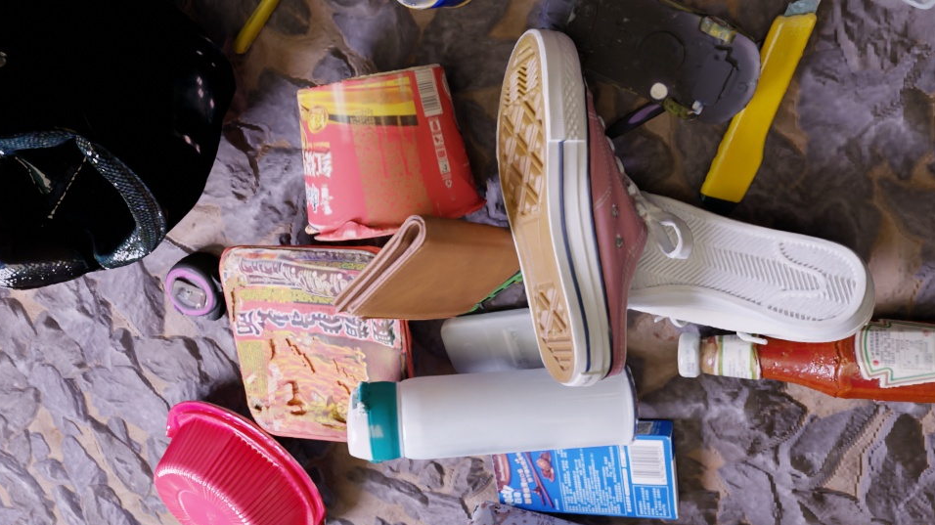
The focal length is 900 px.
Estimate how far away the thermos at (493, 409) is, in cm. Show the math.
Edge pixels: (346, 424), (635, 403)
Real size parallel to the image plane ≈ 23.0 cm
Apparent size = √((635 − 346)² + (424 − 403)²) = 290 px
Depth = focal length × real size ÷ apparent size = 900 × 23.0 ÷ 290 = 71.4 cm
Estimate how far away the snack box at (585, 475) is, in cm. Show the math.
Edge pixels: (495, 480), (675, 469)
Real size parallel to the image plane ≈ 15.6 cm
Apparent size = √((675 − 495)² + (480 − 469)²) = 180 px
Depth = focal length × real size ÷ apparent size = 900 × 15.6 ÷ 180 = 78.0 cm
